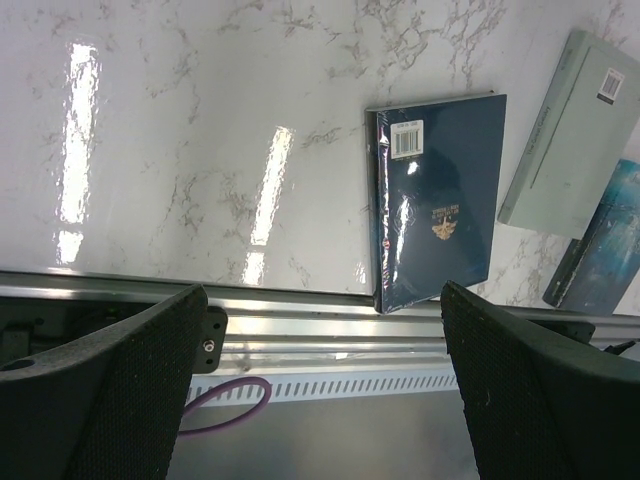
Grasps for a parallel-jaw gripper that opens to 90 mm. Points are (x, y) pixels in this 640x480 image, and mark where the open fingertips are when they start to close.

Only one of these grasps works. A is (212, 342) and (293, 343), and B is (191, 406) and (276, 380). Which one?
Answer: B

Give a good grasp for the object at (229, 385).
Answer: [[208, 374], [262, 415]]

